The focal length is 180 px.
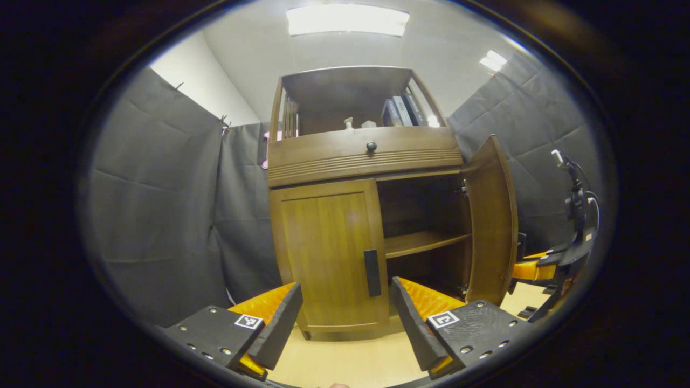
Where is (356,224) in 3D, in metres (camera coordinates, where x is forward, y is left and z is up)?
(0.399, -0.027, -0.075)

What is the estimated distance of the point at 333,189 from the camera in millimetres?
413

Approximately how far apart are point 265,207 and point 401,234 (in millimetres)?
782

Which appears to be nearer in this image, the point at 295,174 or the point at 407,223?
the point at 295,174

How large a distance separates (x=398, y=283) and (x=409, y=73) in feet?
2.967

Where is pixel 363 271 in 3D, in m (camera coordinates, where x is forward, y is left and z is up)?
(0.381, -0.046, -0.209)

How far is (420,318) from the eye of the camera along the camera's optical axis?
2.95 inches

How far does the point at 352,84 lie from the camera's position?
0.681 meters

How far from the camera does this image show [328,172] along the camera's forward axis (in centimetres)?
42.6

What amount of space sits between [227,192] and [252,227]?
0.321 m

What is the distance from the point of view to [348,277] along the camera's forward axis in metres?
0.380

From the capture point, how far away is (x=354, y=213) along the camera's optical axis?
1.323ft

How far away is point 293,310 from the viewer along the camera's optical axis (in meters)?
0.108

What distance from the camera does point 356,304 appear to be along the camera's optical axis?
14.53 inches

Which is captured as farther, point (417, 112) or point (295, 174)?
point (417, 112)

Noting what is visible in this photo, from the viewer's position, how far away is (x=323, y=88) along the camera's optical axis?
0.698m

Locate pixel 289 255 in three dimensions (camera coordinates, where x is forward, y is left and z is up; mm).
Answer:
(389, 136, -167)

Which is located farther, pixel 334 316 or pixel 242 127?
pixel 242 127

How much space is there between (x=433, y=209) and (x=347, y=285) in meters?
0.504

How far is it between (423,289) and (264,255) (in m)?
1.056

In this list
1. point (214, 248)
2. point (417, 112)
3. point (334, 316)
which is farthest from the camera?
point (214, 248)

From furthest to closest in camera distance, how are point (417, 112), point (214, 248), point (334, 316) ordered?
1. point (214, 248)
2. point (417, 112)
3. point (334, 316)

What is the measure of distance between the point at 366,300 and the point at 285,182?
40.8cm
